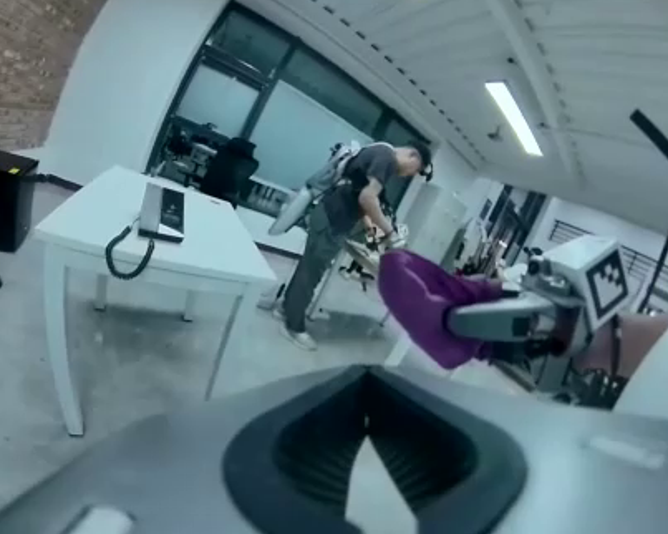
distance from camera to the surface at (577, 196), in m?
2.532 metres
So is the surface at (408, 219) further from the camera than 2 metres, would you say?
yes
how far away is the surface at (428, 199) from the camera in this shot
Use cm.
332.2 centimetres
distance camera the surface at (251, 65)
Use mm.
2247 millimetres
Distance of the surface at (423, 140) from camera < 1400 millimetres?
no
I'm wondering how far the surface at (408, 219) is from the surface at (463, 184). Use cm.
139.2 centimetres
